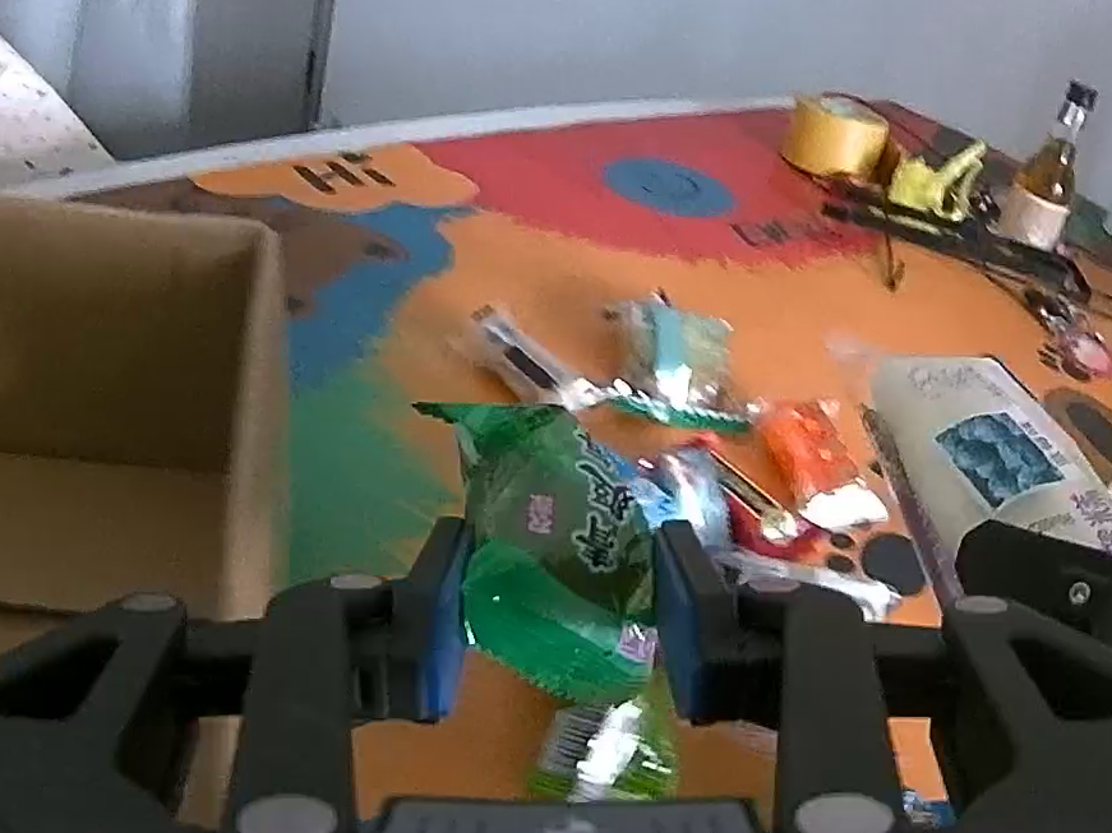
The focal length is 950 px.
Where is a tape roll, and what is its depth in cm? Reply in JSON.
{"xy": [835, 137], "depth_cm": 74.5}
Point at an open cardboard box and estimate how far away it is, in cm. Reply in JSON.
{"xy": [41, 331], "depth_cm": 28.0}
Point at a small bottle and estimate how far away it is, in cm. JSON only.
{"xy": [1062, 165], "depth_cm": 69.1}
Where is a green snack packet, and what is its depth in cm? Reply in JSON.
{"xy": [564, 536], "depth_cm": 14.7}
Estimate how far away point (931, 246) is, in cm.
68.2
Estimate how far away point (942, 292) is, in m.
0.620
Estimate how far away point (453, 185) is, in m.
0.596
